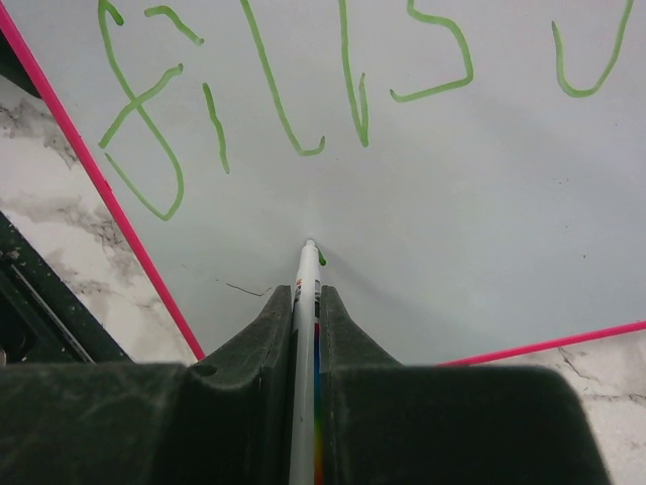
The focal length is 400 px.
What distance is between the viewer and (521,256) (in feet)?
0.636

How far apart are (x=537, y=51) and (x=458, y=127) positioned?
0.039m

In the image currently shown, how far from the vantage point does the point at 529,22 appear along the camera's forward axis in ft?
0.482

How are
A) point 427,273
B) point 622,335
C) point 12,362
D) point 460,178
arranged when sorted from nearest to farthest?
point 460,178 → point 427,273 → point 622,335 → point 12,362

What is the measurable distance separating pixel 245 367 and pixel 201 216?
11.8cm

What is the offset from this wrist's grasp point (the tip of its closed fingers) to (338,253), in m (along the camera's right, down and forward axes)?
(0.012, -0.016, 0.043)

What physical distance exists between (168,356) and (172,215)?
0.148 meters

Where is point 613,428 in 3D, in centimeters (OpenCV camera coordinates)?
(16.5, 10.5, 22.4)

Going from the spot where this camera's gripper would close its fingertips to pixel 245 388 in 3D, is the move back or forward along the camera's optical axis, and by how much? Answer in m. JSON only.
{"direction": "back", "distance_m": 0.089}

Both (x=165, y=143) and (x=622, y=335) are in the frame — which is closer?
(x=165, y=143)

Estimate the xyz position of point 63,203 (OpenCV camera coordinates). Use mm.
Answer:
(-234, -37, 349)

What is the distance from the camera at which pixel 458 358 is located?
226 mm

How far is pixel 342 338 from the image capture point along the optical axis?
0.096 m

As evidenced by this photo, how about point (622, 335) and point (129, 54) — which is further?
point (622, 335)

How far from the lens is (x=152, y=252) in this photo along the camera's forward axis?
0.628ft

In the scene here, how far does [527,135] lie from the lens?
0.546 feet

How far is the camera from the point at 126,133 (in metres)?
0.165

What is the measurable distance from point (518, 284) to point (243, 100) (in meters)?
0.159

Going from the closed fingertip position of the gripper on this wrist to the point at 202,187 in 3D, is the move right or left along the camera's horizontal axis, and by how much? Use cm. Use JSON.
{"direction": "left", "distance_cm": 4.9}

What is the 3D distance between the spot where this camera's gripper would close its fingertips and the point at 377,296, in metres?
0.064

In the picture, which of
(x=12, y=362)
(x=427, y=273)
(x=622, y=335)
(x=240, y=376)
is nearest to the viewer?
(x=240, y=376)

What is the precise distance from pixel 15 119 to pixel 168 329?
28.9cm

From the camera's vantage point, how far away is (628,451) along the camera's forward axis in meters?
0.220

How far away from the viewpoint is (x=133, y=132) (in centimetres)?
16.5

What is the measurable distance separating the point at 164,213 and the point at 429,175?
4.78 inches

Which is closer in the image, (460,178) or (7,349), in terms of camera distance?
(460,178)

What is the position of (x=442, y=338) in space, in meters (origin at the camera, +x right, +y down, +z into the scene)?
(0.065, 0.052, 0.219)
